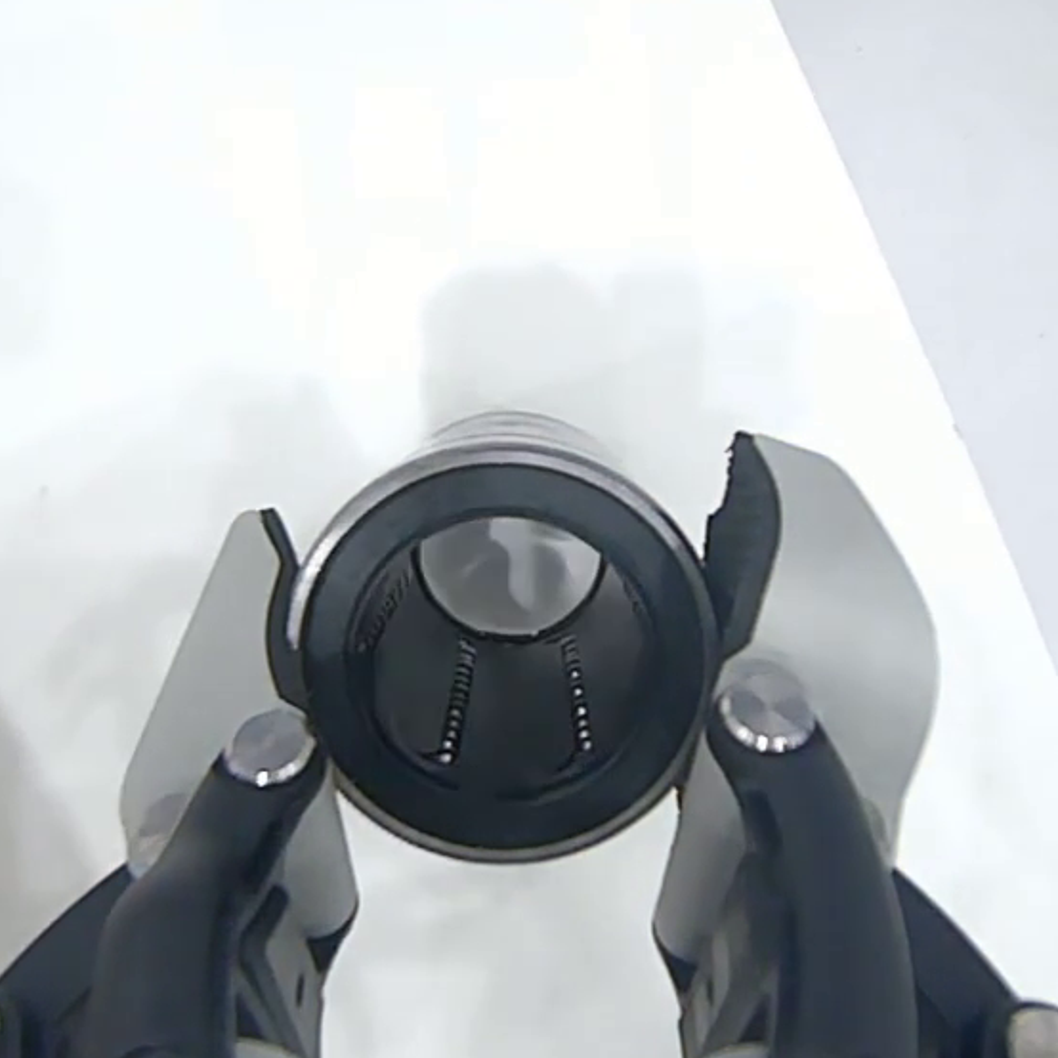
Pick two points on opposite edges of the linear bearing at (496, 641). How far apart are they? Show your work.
Actual size ≈ 4.8 cm
Edges: (376, 481), (632, 822)
Size in the image = √((632 - 376)² + (822 - 481)²) = 426 px
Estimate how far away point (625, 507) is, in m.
0.10
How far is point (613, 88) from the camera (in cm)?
16.2
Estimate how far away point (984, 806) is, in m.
0.18
